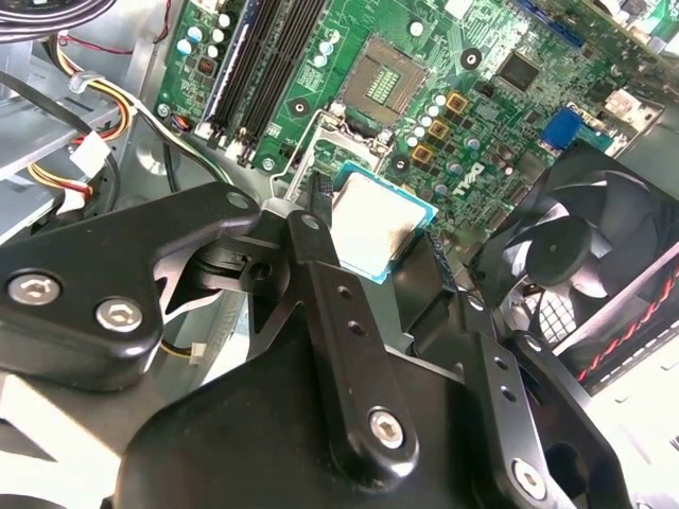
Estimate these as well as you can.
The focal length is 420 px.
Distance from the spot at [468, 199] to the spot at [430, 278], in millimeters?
around 178 millimeters

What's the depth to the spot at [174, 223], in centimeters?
around 8.8 centimeters

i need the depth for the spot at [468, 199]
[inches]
around 11.6 inches

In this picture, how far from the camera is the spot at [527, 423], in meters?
around 0.080 meters

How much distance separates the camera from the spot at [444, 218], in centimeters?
around 30.2 centimeters

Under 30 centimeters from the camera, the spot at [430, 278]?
yes

